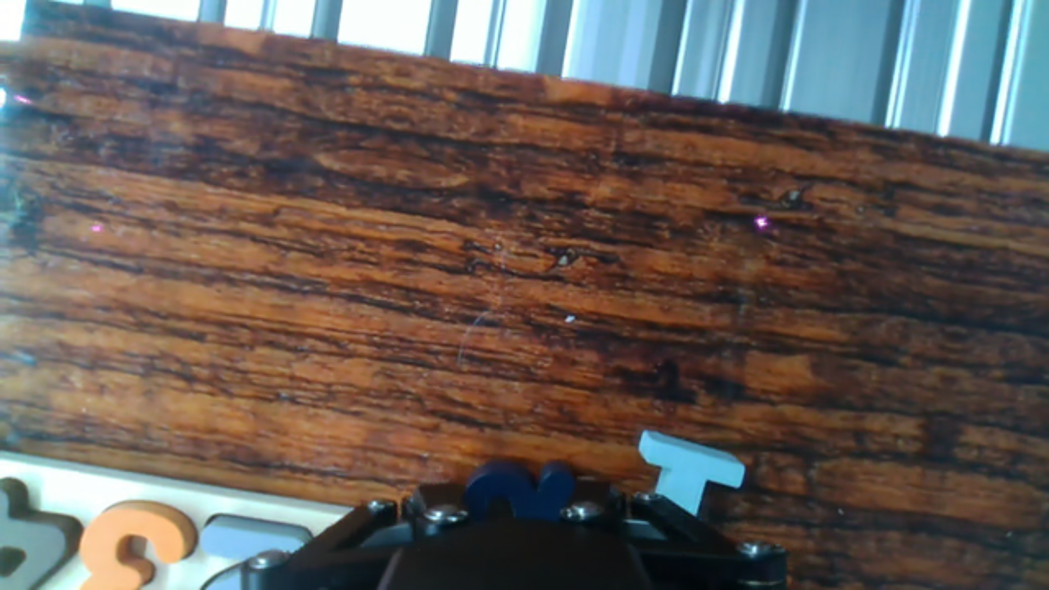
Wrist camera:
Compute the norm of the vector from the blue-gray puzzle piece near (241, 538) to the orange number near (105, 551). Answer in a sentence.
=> A straight line from the blue-gray puzzle piece near (241, 538) to the orange number near (105, 551) would be 4.5 cm long.
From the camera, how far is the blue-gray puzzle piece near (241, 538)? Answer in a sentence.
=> Seen from the camera, the blue-gray puzzle piece near (241, 538) lies at a depth of 24.8 cm.
